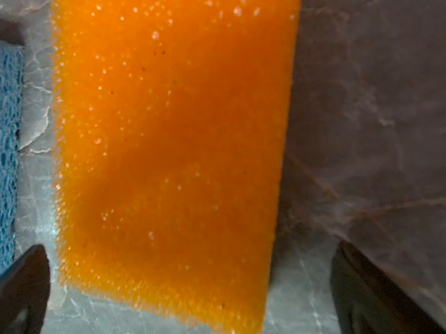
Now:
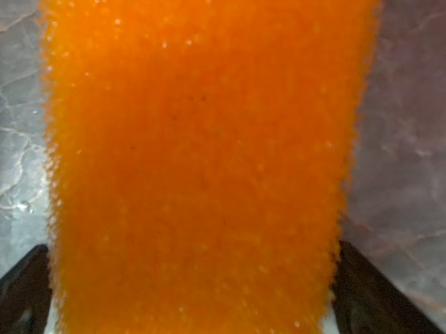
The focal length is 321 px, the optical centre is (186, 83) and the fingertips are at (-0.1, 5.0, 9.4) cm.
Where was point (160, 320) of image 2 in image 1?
[134, 244]
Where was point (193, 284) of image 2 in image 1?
[159, 214]
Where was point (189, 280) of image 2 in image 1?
[156, 210]
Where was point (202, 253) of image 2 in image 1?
[166, 187]
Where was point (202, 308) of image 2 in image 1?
[166, 236]
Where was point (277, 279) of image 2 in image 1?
[226, 216]
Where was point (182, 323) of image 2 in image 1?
[151, 248]
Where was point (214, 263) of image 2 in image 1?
[175, 196]
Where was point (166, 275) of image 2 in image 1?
[139, 203]
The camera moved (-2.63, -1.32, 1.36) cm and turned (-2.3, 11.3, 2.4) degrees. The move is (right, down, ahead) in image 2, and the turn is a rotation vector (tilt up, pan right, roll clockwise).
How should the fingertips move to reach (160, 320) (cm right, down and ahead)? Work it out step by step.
In image 1: (134, 244)
Lens distortion: small
Without the rotation = (134, 244) rotated by (2.3, -11.3, -2.4) degrees = (75, 239)
Shift in x = 75 - 160 = -85 px
Pixels from centre = 75 - 186 = -111 px
Depth = (focal length * move right - pixels from centre * move ahead) / shift = (321 * (-2.63) - (-111) * 1.36) / (-85) = (-844.23 - (-150.96)) / (-85) = -693.27 / (-85) = 8.2 cm
Right of the camera: about -0.6 cm
Down from the camera: about 5.7 cm
Offset = (right, down, depth) - fingertips = (-0.6, 5.7, 8.2) - (-0.1, 5.0, 9.4) = (-0.5, 0.7, -1.2) cm
Between the fingers? yes
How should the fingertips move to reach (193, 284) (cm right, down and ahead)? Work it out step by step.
In image 1: (159, 214)
Lens distortion: small
Without the rotation = (159, 214) rotated by (2.3, -11.3, -2.4) degrees = (100, 206)
Shift in x = 100 - 193 = -93 px
Pixels from centre = 100 - 186 = -86 px
Depth = (focal length * move right - pixels from centre * move ahead) / shift = (321 * (-2.63) - (-86) * 1.36) / (-93) = (-844.23 - (-116.96)) / (-93) = -727.27 / (-93) = 7.8 cm
Right of the camera: about 0.2 cm
Down from the camera: about 4.6 cm
Offset = (right, down, depth) - fingertips = (0.2, 4.6, 7.8) - (-0.1, 5.0, 9.4) = (0.3, -0.4, -1.6) cm
Between the fingers? maybe
